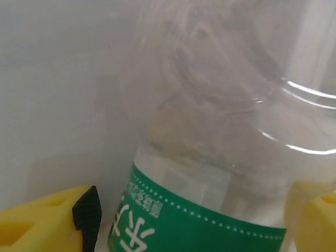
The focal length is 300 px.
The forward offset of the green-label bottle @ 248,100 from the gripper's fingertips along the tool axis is 0.8 in.
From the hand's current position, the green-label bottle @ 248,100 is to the right.
